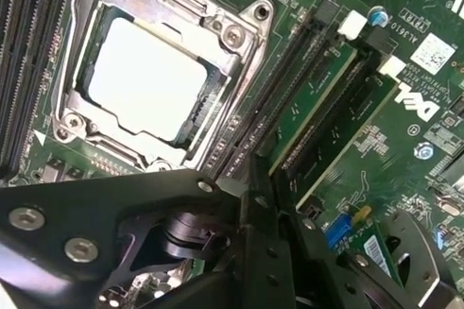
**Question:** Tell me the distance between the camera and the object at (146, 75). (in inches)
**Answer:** The object at (146, 75) sits about 6 in away.

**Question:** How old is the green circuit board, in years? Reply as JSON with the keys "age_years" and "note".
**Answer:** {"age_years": null, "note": "The board's age can't be told from the photo."}

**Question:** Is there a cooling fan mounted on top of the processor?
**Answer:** No, the processor's top is uncovered.

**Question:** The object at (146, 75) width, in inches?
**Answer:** 2 in, roughly.

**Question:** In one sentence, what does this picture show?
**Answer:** A black robotic gripper is held over a green computer motherboard with a shiny square processor in its socket and memory modules in slots beside it.

